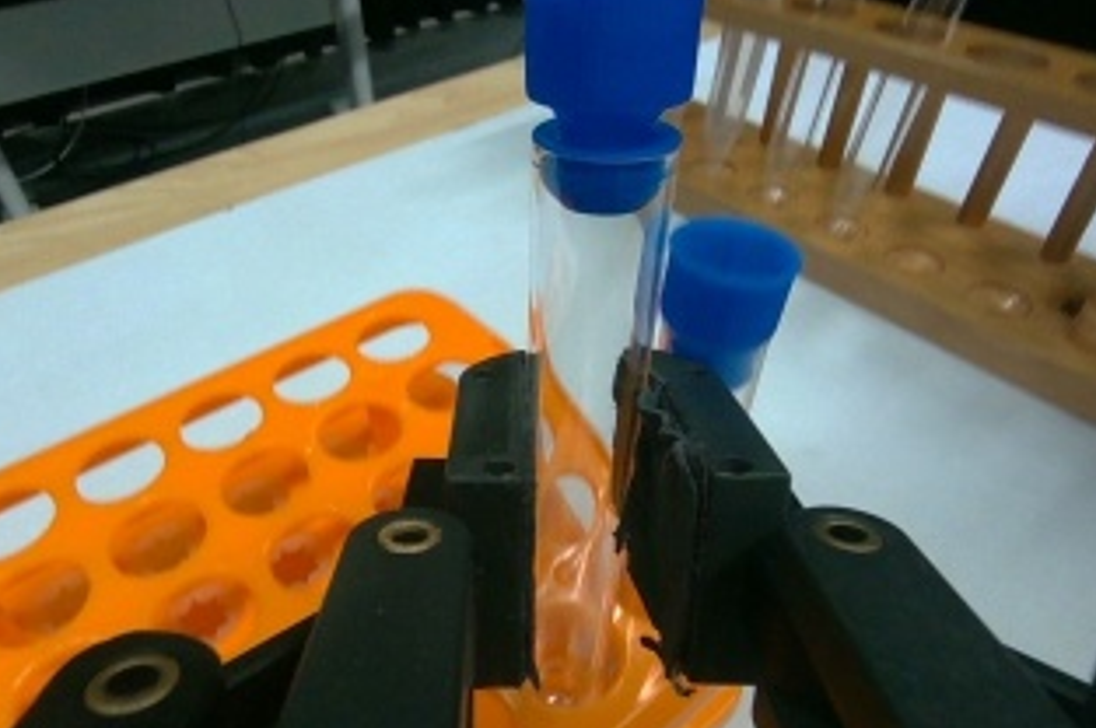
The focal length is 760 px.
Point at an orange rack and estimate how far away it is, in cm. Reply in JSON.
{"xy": [169, 523], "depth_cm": 15.0}
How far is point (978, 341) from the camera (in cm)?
24.4
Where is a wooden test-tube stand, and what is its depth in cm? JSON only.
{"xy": [1069, 323], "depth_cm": 23.8}
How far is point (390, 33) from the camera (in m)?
2.198
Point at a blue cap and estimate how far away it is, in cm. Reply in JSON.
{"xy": [737, 260], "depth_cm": 9.2}
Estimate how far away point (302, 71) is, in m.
2.033
